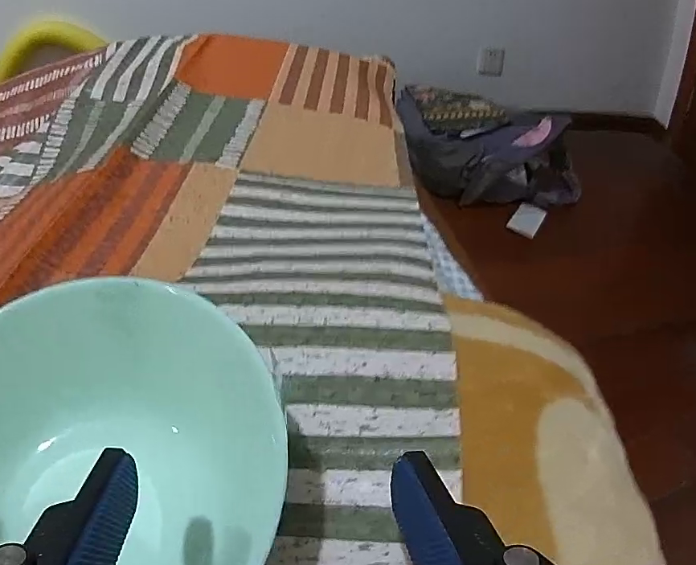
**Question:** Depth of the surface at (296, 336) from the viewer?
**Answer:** 0.204 m

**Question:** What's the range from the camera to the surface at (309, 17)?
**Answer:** 1.201 m

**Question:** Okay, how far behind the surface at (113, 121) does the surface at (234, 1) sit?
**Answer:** 0.693 m

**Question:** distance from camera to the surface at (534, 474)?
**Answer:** 0.171 m

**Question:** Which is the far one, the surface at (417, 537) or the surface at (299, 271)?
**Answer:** The surface at (299, 271)

